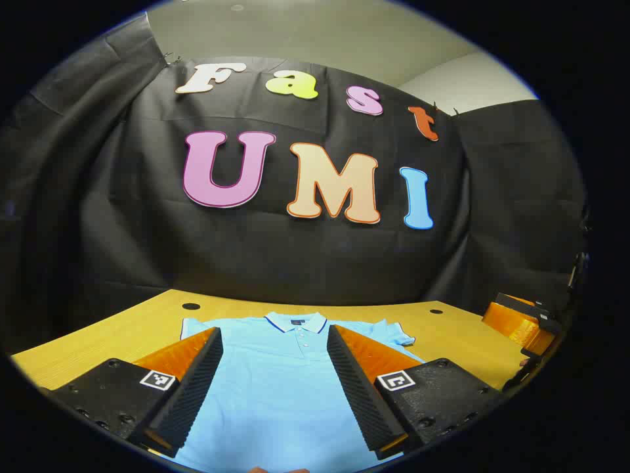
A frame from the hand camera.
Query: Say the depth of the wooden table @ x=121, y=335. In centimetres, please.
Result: 21.2cm
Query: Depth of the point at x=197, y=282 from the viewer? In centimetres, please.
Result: 58.8cm
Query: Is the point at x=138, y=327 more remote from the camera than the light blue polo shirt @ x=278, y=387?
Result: yes
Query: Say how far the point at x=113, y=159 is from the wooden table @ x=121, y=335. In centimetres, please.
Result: 75.9cm
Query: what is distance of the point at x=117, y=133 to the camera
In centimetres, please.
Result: 46.6cm
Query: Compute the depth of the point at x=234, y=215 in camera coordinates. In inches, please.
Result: 24.1in
